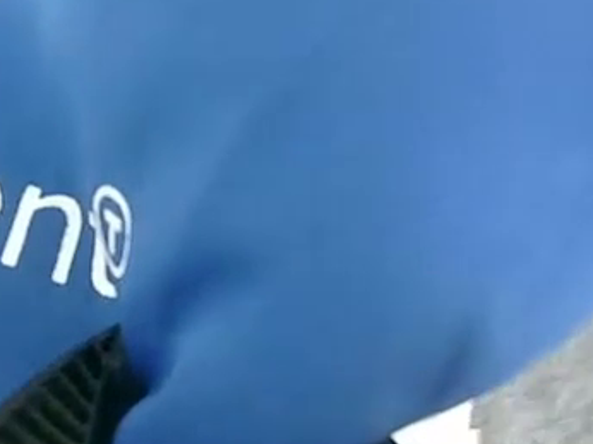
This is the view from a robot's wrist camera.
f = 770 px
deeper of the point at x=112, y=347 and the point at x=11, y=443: point at x=112, y=347
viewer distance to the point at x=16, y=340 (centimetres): 13
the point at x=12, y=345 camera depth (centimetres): 13
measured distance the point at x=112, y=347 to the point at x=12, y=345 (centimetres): 2
